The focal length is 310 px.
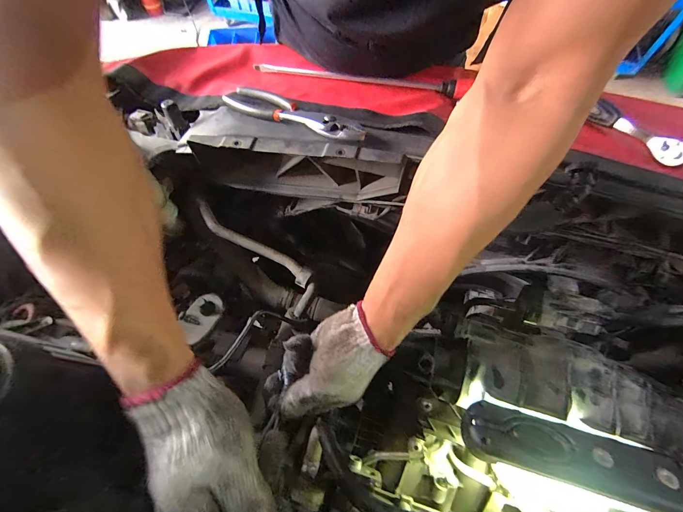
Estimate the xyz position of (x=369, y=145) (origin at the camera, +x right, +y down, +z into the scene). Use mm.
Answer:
(32, -127, 353)

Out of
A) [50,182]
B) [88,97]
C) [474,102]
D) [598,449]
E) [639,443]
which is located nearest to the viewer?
[50,182]

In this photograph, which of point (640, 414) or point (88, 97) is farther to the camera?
point (640, 414)

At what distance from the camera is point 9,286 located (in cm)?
44.5

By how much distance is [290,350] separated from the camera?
13.12 inches

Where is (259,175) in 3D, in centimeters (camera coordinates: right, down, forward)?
(-11.4, -11.2, 42.5)

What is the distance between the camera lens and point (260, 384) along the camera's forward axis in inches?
17.86

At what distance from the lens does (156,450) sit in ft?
0.66

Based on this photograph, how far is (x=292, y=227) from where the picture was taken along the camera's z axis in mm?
566

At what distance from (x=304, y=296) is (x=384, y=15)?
0.31 m

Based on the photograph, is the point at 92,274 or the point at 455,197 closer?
the point at 92,274

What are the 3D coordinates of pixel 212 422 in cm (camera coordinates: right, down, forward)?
(-8.6, 11.1, 20.4)

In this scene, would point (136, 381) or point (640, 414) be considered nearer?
point (136, 381)

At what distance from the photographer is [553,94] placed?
0.21 metres

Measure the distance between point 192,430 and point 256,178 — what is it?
31.7 cm

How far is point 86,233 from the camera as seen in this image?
193mm

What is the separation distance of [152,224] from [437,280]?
0.24 m

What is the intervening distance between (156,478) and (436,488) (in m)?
0.28

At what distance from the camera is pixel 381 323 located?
285 mm

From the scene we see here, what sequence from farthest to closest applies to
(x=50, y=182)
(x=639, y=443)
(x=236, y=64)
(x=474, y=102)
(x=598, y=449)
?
(x=236, y=64) → (x=639, y=443) → (x=598, y=449) → (x=474, y=102) → (x=50, y=182)

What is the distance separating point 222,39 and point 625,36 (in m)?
2.50

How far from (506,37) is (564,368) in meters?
0.31

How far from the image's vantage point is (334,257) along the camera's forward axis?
577 millimetres
